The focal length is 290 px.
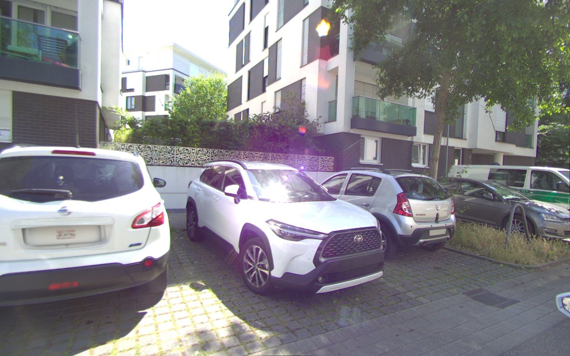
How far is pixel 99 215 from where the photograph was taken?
8.45 feet

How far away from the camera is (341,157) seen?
12853 mm

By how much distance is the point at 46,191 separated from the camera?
2.45m

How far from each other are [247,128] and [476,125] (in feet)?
45.7

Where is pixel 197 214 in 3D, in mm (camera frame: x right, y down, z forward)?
(-1639, 616, 5365)

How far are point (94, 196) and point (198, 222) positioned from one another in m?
2.78

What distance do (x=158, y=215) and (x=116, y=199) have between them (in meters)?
0.47

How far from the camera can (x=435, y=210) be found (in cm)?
518

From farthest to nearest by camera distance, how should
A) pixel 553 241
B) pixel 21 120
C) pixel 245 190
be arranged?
1. pixel 21 120
2. pixel 553 241
3. pixel 245 190

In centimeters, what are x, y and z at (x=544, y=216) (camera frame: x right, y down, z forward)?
(629, 85, 714)

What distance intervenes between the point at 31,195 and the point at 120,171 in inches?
28.0

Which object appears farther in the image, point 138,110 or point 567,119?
point 138,110

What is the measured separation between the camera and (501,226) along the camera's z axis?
7030 millimetres

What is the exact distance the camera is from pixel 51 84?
7746 mm

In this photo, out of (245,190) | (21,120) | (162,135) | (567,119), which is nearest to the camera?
(245,190)

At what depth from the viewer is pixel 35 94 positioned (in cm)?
762

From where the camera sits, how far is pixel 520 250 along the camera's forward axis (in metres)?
5.56

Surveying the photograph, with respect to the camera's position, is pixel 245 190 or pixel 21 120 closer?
pixel 245 190

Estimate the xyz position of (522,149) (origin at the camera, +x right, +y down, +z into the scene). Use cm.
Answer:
(1683, -212, 2095)

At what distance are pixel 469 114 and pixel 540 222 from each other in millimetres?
12142

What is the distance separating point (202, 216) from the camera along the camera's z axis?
5.25m

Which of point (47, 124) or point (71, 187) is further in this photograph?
point (47, 124)

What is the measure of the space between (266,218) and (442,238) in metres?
3.62
